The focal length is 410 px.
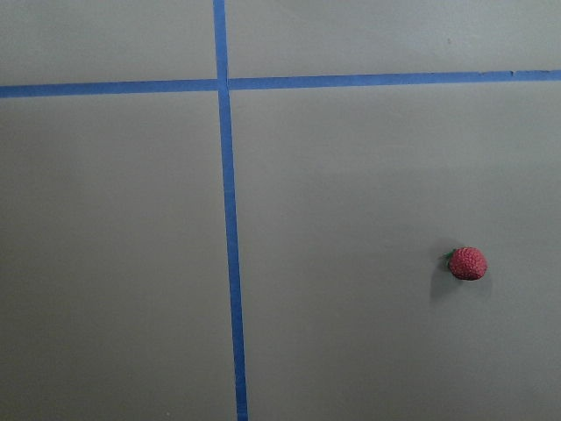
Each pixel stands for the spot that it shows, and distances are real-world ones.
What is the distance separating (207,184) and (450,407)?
0.31 meters

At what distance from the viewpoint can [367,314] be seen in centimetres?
37.8

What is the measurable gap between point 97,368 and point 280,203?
0.22 m

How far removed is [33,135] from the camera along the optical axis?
0.34 m

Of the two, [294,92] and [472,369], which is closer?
[294,92]

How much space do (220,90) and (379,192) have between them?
0.17 meters

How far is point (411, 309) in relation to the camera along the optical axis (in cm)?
38.1

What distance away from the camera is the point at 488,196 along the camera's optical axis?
1.245 feet

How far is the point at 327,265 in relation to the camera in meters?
0.37

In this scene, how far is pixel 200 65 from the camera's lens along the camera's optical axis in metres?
0.35

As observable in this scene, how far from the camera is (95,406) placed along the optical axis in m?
0.36

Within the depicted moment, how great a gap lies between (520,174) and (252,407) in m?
0.33

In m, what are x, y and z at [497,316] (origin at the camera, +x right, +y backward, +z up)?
(0.206, -0.388, -0.098)

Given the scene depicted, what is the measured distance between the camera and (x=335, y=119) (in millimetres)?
363

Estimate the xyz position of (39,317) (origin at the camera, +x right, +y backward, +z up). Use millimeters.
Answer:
(-210, -354, -91)

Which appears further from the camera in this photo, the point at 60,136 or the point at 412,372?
the point at 412,372

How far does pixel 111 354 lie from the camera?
14.23 inches

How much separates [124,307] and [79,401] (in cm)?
9.4

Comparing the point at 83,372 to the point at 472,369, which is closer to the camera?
the point at 83,372

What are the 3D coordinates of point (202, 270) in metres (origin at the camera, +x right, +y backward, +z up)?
(-0.070, -0.363, -0.051)

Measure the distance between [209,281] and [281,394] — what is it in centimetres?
12.5
